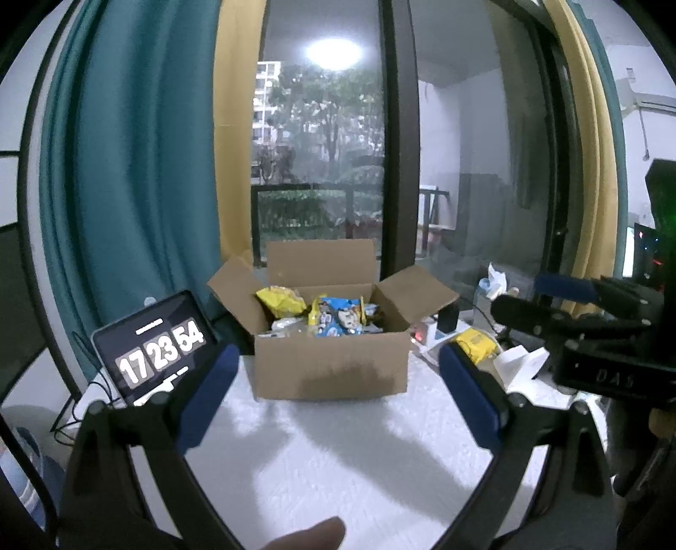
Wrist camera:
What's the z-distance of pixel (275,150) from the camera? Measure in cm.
I'd say 53.6 cm.
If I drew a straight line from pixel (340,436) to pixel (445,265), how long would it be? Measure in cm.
I'd say 57.1 cm.
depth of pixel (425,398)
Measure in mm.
Somewhere near 420 mm.
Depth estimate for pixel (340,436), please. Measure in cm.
The camera is 34.6 cm from pixel (340,436).
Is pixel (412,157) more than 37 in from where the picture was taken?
No
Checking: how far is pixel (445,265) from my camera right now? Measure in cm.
Around 72.8 cm.
